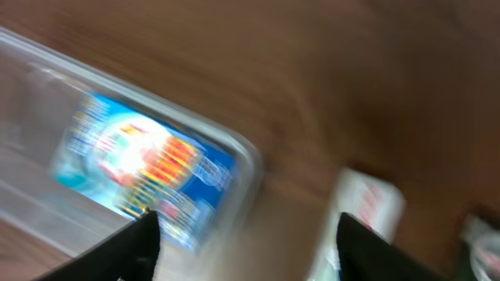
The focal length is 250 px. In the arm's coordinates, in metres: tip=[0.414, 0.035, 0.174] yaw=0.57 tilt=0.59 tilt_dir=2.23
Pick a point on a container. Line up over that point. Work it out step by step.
Container: pixel (48, 80)
Going straight down, the gripper lands at: (259, 198)
Gap right in the picture ≈ -0.260 m
Gap up in the picture ≈ 0.139 m
Picture right, in the arm's axes = (cos(yaw), sin(yaw)) = (cos(0.57), sin(0.57)) = (0.842, 0.540)
Picture up, in the arm's axes = (-sin(yaw), cos(yaw)) = (-0.540, 0.842)
Move = gap right × picture right + gap up × picture up = -0.260 × (0.842, 0.540) + 0.139 × (-0.540, 0.842) = (-0.294, -0.023) m
New position = tip + move = (0.414, 0.035) + (-0.294, -0.023) = (0.120, 0.012) m
Distance to move = √((-0.294)² + (-0.023)²) = 0.295 m
Already lined up (within 0.02 m)? 0.295 ≥ 0.02, so no
